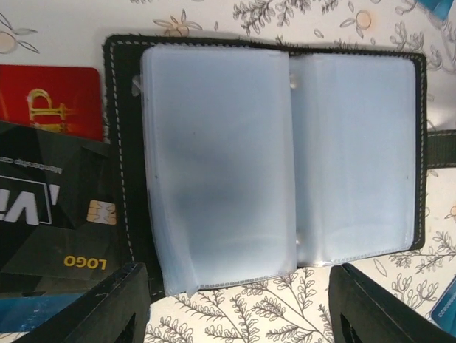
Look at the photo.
If you cut the photo in half but wanted to keep the propped-up red card at (43, 97), which half would you keep, left or right?
left
Is a small rightward camera yaw a good way to centre the propped-up red card at (43, 97)?
no
